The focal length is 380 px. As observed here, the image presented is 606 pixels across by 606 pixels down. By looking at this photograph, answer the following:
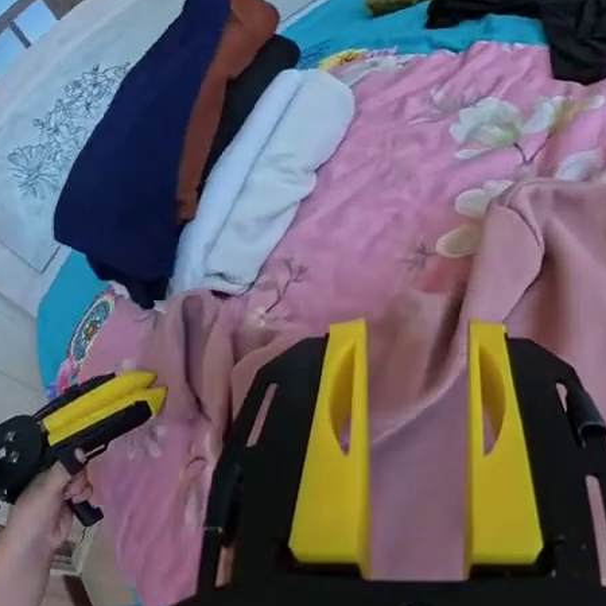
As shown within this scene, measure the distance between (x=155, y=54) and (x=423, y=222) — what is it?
0.360 metres

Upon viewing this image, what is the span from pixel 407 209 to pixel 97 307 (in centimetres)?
60.8

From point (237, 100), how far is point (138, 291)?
222 millimetres

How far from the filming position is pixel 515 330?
226 mm

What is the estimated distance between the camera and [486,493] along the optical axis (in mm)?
59

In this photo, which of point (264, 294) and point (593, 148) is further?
point (264, 294)

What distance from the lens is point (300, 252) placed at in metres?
0.388

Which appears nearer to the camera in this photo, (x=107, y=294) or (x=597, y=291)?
(x=597, y=291)

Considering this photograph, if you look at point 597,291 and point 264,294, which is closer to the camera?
point 597,291

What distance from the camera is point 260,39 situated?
36.3 centimetres

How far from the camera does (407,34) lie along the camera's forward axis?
610 millimetres

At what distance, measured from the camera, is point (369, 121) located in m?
0.450

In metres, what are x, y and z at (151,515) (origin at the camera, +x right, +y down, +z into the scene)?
(-0.162, 0.201, 0.337)

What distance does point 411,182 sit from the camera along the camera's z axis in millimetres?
352

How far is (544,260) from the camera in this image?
0.773ft

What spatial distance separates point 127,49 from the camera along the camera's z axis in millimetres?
870

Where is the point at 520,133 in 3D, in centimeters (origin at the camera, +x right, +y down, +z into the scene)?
(20.0, -17.1, 30.6)

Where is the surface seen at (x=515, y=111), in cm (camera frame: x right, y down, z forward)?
(20.6, -20.7, 32.4)

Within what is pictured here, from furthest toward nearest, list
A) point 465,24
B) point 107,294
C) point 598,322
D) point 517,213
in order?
1. point 107,294
2. point 465,24
3. point 517,213
4. point 598,322

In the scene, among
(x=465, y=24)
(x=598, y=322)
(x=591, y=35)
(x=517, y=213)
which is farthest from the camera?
(x=465, y=24)

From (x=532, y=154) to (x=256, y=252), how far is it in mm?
293

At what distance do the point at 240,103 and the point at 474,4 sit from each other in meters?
0.499

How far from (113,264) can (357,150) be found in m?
0.302
